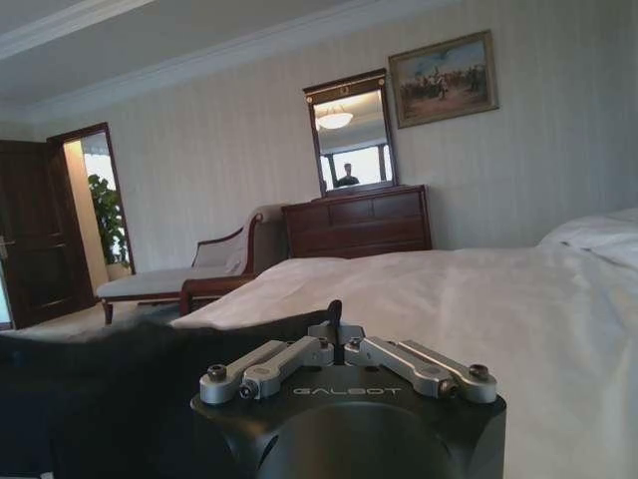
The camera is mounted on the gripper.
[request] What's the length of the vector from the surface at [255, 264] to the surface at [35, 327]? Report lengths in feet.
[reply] ~8.6 ft
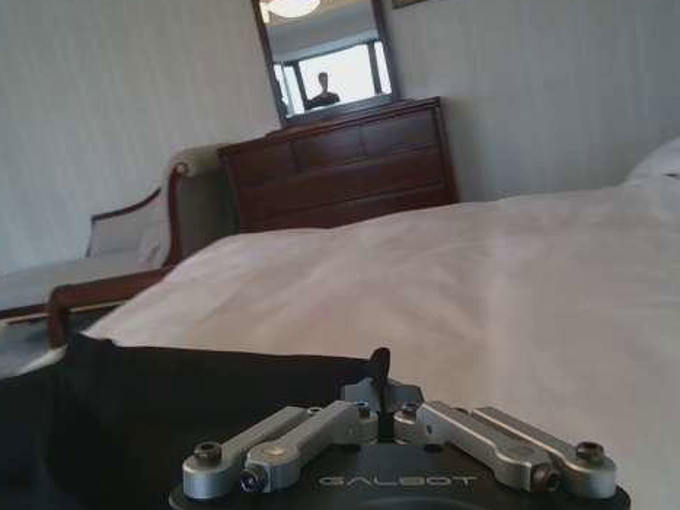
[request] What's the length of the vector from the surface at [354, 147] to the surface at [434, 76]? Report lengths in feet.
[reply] ~2.2 ft
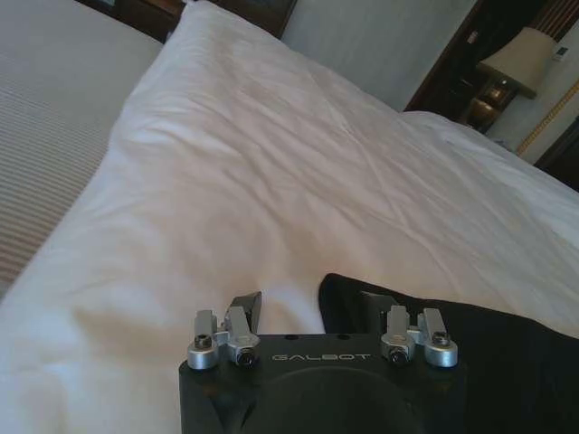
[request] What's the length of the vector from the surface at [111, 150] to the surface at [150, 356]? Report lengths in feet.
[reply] ~0.9 ft
